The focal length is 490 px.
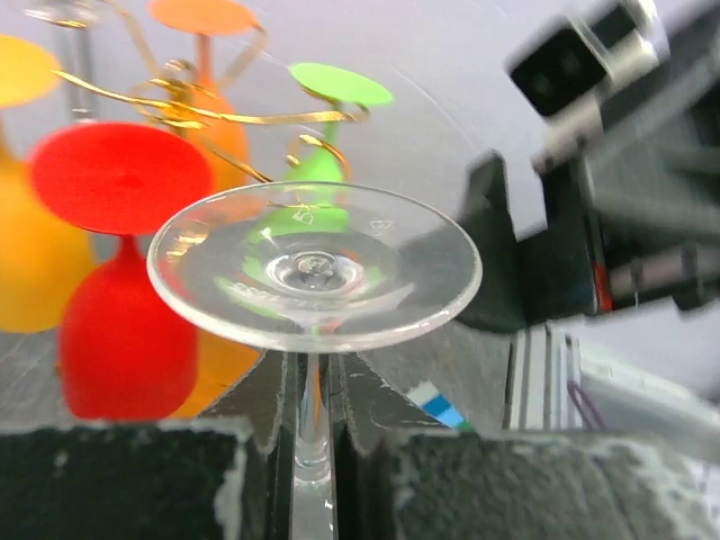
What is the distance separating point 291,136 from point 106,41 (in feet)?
0.963

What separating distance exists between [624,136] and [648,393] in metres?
0.652

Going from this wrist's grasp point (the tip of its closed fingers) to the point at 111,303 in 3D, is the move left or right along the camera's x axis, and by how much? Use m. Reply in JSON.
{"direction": "left", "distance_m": 0.114}

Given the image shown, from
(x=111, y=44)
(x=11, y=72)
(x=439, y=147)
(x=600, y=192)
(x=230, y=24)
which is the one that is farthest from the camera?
(x=111, y=44)

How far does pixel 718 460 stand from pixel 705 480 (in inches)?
12.81

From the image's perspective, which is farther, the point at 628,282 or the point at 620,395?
the point at 620,395

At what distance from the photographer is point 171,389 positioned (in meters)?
0.282

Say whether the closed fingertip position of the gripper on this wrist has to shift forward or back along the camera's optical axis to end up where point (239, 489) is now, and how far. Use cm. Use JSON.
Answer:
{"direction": "back", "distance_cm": 11.7}

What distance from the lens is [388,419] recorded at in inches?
2.98

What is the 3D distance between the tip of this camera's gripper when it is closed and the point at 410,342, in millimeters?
502

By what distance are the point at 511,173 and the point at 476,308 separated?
416mm

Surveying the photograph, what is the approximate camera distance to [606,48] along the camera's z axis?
0.809ft

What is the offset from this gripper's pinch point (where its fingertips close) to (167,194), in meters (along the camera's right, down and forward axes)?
(-0.070, -0.051, 0.053)

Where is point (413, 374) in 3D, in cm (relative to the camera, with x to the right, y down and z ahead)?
(6.4, 12.8, 60.4)

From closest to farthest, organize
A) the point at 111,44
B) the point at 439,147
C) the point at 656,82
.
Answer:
the point at 656,82 → the point at 439,147 → the point at 111,44

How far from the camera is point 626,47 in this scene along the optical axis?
0.246 meters

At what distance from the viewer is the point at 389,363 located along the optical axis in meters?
0.606

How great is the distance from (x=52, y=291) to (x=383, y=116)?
0.427 m

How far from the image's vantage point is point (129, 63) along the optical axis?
658 millimetres

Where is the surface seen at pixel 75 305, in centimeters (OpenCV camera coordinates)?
(-15.0, 1.9, 24.6)

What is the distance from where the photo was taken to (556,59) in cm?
25.3

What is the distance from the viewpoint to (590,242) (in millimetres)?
223

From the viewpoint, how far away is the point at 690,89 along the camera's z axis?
0.163 metres

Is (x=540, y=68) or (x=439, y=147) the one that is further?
(x=439, y=147)

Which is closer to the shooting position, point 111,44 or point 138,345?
point 138,345

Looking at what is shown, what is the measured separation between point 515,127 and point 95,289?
1.585 ft

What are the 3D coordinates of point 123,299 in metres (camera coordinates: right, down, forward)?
(-0.121, 0.015, 0.239)
